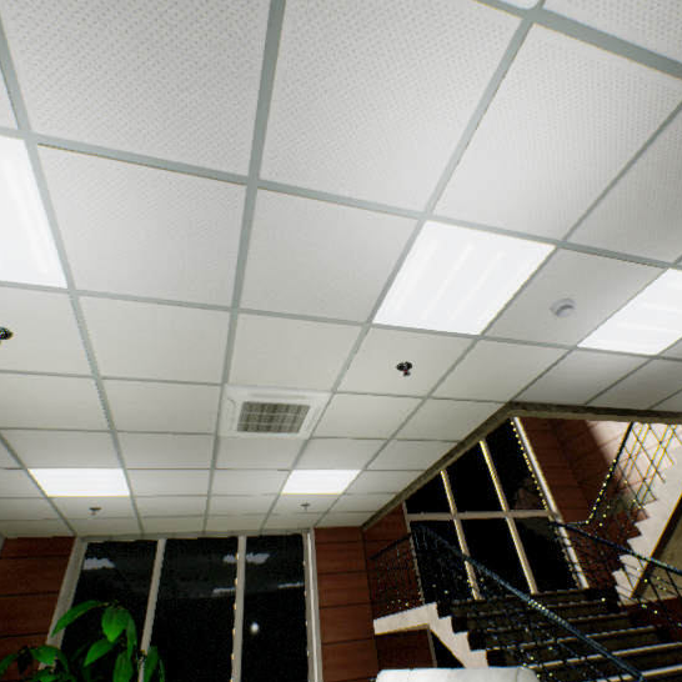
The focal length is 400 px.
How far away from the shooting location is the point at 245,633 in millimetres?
6700

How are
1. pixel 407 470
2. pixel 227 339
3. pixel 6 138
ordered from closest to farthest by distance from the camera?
1. pixel 6 138
2. pixel 227 339
3. pixel 407 470

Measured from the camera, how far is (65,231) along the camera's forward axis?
216cm

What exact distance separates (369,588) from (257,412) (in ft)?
17.8

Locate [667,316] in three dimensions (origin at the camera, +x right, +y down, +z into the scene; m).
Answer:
(2.78, -0.21, 3.43)

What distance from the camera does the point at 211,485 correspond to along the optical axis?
5.50 metres

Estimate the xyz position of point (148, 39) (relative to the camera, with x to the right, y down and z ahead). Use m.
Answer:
(-0.76, -1.19, 1.53)

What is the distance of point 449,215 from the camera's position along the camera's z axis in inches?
92.6

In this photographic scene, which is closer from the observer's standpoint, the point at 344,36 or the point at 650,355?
the point at 344,36

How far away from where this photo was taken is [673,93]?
1923mm

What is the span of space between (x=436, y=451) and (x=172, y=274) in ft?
13.6

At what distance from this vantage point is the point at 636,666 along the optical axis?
14.9 feet

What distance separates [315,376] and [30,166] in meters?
2.42

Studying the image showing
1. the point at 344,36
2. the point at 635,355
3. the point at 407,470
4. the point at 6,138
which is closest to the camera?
the point at 344,36

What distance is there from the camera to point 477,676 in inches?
157

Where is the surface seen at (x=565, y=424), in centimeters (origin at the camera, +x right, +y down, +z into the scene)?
(601, 222, 1087)

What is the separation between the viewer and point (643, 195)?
7.84ft

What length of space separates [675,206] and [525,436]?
9.38 metres

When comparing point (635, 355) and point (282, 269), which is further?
point (635, 355)

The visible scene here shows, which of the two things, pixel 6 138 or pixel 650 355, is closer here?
pixel 6 138

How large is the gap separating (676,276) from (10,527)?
28.4 feet

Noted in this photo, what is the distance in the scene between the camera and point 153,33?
4.98 ft

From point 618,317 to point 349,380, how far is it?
2344 mm
